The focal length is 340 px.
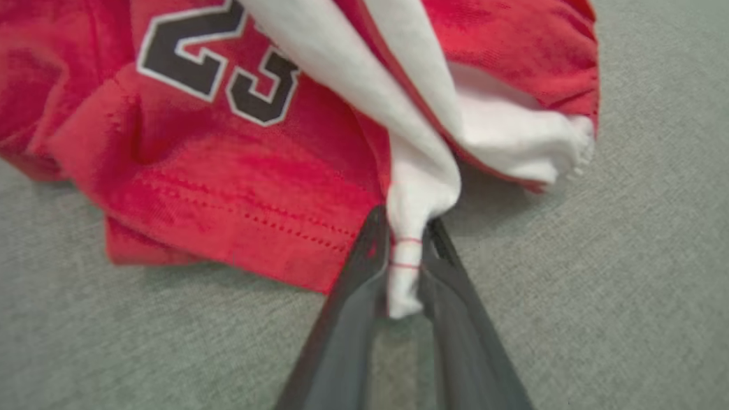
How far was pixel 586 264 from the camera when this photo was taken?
115 mm

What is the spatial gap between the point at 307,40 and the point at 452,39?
3.6cm

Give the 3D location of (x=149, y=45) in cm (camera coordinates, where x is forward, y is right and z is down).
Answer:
(8.2, -5.1, -3.8)

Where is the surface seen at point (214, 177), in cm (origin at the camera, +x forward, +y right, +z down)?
(9.5, -4.1, -0.8)

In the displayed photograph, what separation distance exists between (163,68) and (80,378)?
77mm

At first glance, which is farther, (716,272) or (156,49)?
(716,272)

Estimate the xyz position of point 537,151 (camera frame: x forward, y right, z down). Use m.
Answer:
(0.093, 0.049, -0.015)

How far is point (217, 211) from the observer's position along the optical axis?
0.094 meters

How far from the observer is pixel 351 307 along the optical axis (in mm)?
70

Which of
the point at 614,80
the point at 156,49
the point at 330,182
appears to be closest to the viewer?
the point at 156,49

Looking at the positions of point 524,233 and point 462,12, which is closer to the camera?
point 462,12

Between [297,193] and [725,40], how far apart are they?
34.7 centimetres

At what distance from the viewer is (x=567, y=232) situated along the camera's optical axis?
120 mm

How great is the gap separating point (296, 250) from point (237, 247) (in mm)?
15

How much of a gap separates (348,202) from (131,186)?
0.185 ft

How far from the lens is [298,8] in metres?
0.075

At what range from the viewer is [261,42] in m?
0.091

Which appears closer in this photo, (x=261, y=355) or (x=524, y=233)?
(x=261, y=355)

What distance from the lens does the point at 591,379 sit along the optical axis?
9.7cm

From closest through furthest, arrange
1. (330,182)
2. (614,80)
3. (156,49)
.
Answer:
(156,49) < (330,182) < (614,80)

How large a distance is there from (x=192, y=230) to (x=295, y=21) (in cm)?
5.8

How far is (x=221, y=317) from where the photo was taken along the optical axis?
0.305 feet

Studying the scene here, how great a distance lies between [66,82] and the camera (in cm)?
9.1
